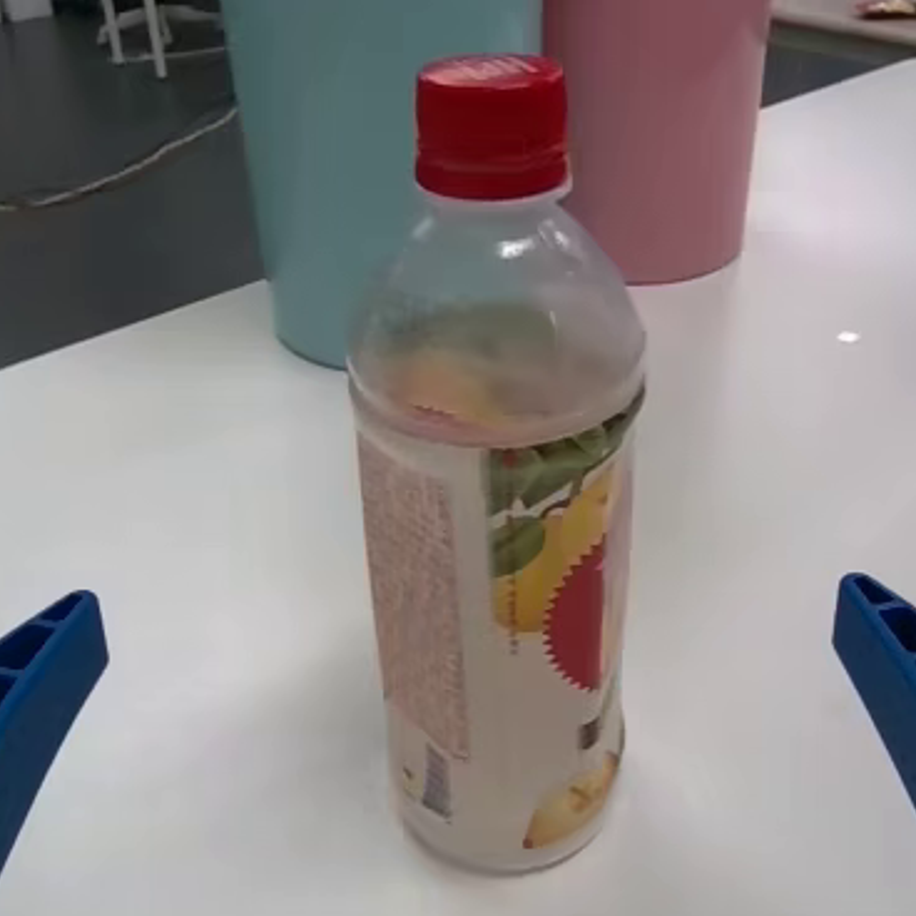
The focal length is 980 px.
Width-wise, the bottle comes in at 6 centimeters.
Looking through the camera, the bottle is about 21 centimeters away.
